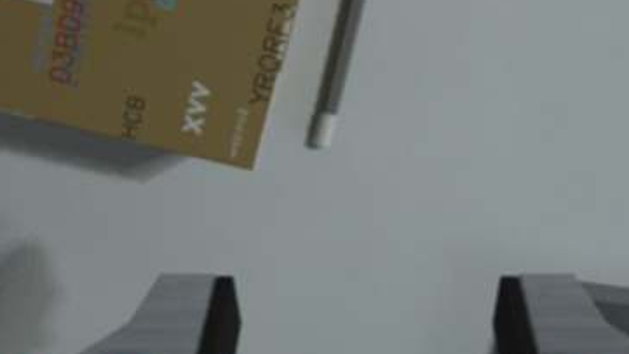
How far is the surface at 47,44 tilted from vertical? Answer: 90°
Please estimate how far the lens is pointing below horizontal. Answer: 71°
